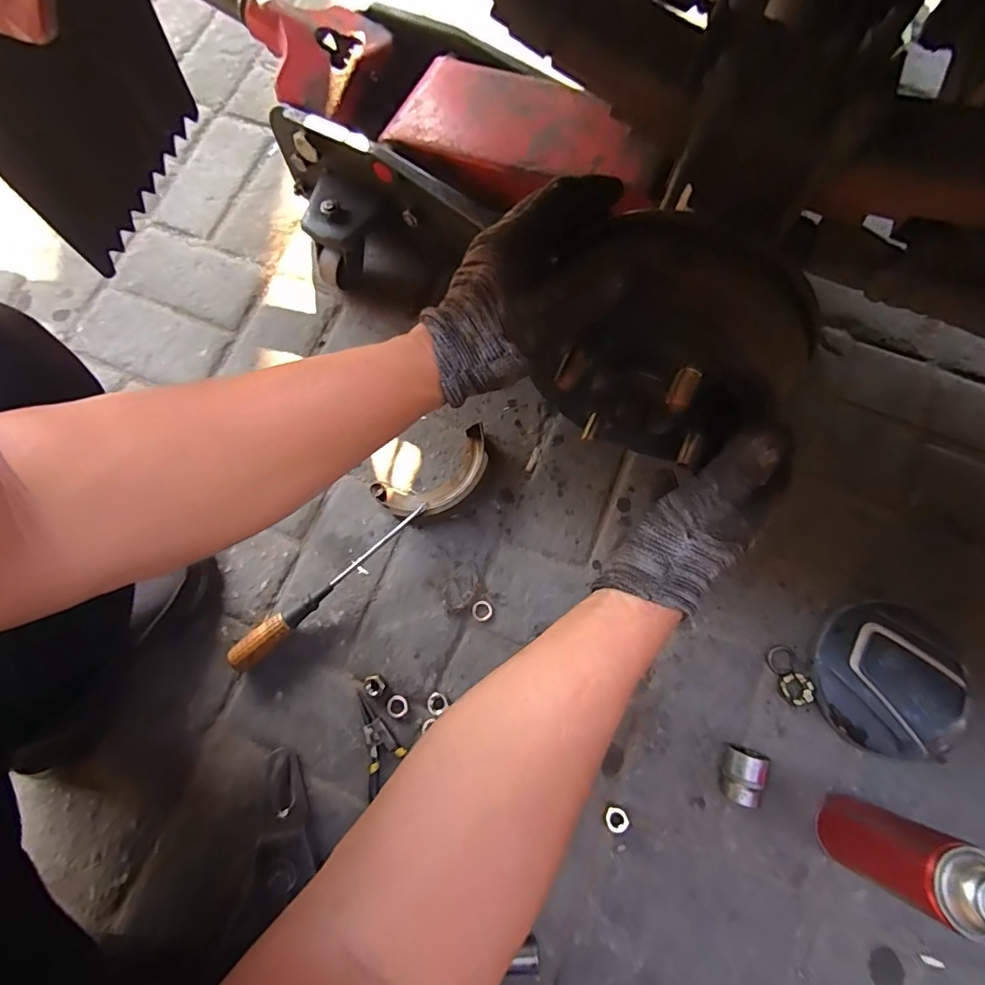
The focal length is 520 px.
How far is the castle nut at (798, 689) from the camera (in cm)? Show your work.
Edges: (777, 689), (815, 689)
True size parallel to the image plane ≈ 3.8 cm
Size in pixels = 815 − 777 = 38 px
Distance from the camera = focal length × true size / size in pixels = 520 × 3.8 / 38 = 52.0 cm
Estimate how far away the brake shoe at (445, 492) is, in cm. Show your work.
Edges: (378, 504), (488, 441)
True size parallel to the image plane ≈ 14.0 cm
Size in pixels = √((488 − 378)² + (504 − 441)²) = 127 px
Distance from the camera = focal length × true size / size in pixels = 520 × 14.0 / 127 = 57.3 cm
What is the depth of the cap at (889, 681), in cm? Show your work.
Edges: (812, 681), (968, 682)
True size parallel to the image plane ≈ 15.6 cm
Size in pixels = √((968 − 812)² + (682 − 681)²) = 156 px
Distance from the camera = focal length × true size / size in pixels = 520 × 15.6 / 156 = 52.0 cm
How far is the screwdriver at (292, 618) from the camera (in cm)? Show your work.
Edges: (232, 669), (422, 503)
True size parallel to the image plane ≈ 26.7 cm
Size in pixels = √((422 − 232)² + (669 − 503)²) = 252 px
Distance from the camera = focal length × true size / size in pixels = 520 × 26.7 / 252 = 55.1 cm
